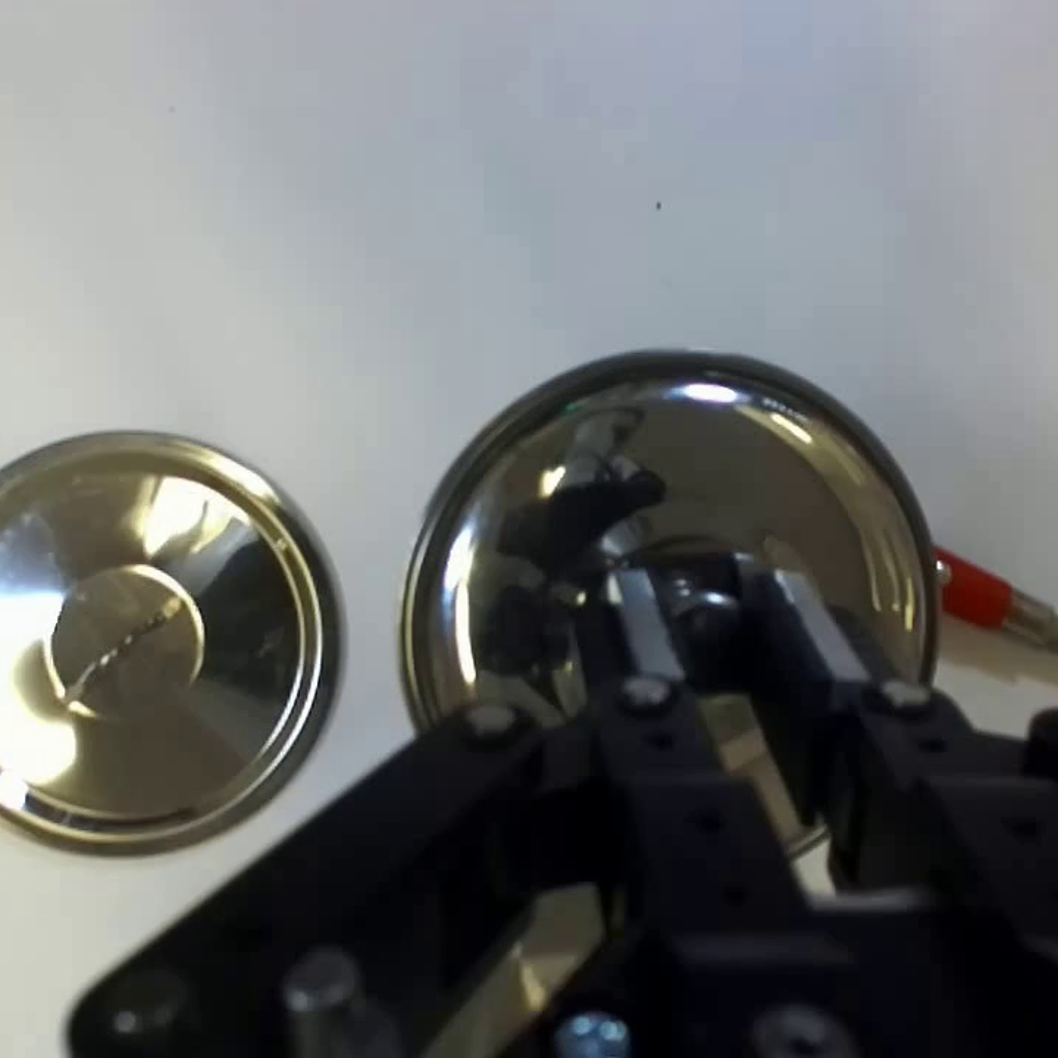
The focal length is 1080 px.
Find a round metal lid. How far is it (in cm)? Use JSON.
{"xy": [125, 600], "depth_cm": 26.1}
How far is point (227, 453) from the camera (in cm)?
26.4
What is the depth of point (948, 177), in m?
0.281
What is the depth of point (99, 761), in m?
0.261
